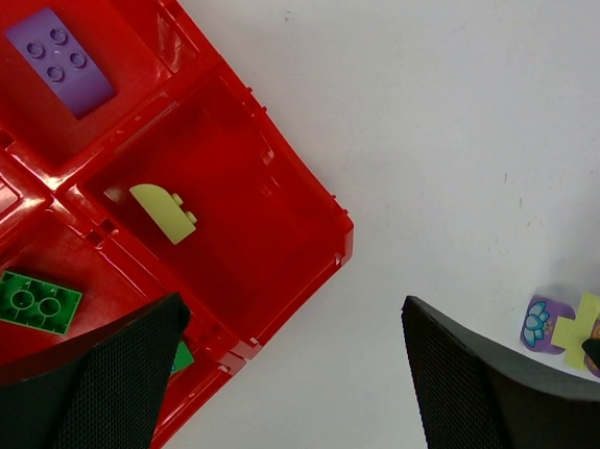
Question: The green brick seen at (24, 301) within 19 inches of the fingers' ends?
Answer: yes

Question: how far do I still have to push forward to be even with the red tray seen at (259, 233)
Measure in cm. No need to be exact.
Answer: about 14 centimetres

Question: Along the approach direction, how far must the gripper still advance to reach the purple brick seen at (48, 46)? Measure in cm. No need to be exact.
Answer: about 17 centimetres

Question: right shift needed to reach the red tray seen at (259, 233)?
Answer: no

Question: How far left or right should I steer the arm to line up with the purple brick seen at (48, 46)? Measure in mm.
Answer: 155 millimetres to the left

